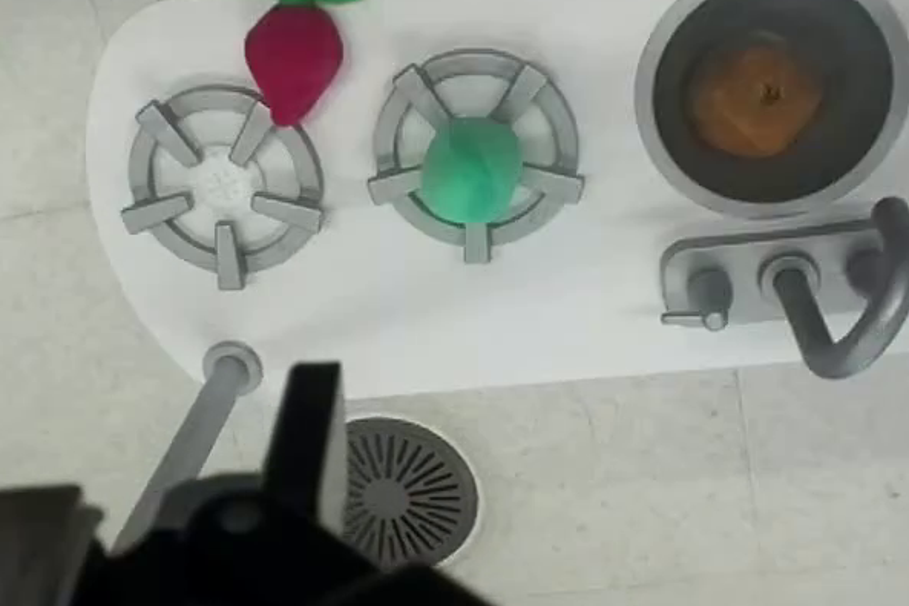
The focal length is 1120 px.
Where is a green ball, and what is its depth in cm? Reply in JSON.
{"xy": [471, 171], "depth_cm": 64.6}
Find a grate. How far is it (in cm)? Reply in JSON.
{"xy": [410, 480], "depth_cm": 136.2}
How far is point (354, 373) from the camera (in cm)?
79.8
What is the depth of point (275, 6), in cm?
68.6
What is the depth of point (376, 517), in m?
1.39
